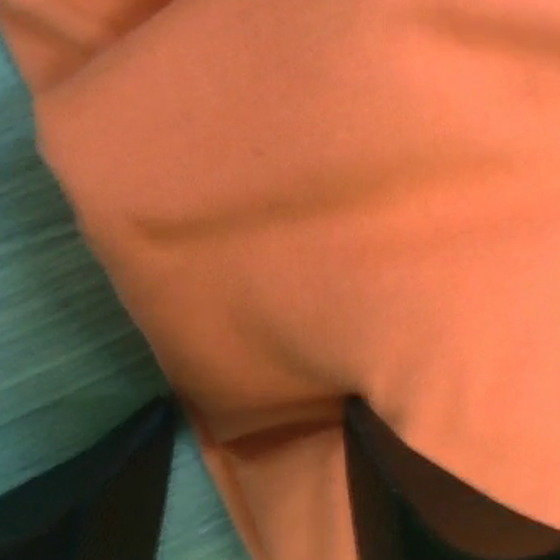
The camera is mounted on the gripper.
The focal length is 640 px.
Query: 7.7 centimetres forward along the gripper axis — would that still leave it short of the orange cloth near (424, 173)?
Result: no
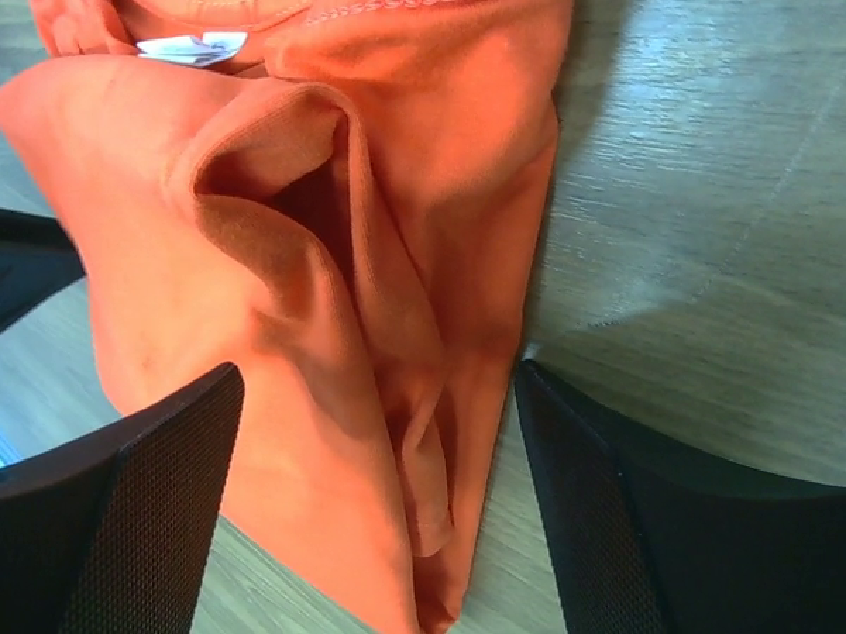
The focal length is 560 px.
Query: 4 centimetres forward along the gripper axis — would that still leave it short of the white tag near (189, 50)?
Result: yes
